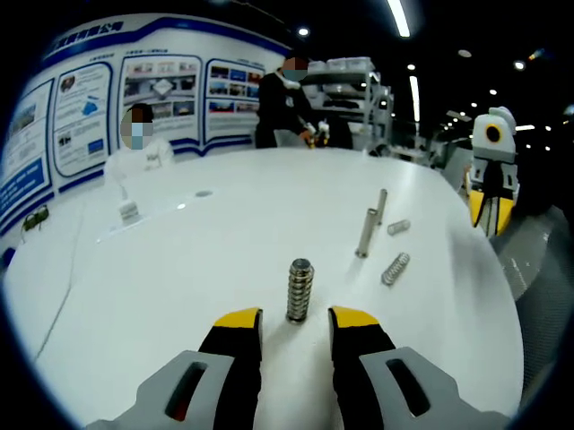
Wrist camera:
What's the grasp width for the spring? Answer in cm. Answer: Approx. 1.5 centimeters.
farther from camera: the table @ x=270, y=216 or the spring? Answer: The table.
